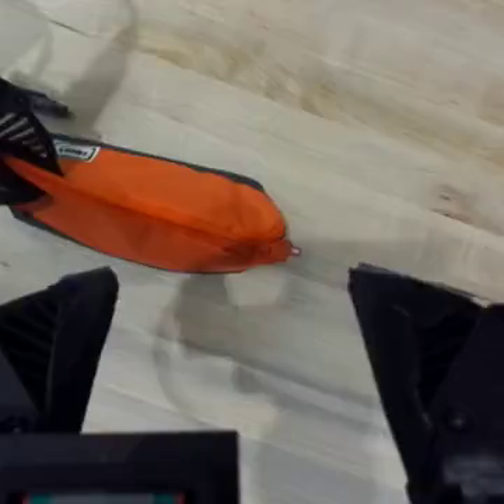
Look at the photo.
Operator: To grasp the bag, what opening width is needed? Answer in a sentence.
Robot: It's about 8.2 centimeters across.
Operator: How long is the bag physically? Tell me briefly.
Robot: Looks like 18.7 centimeters.
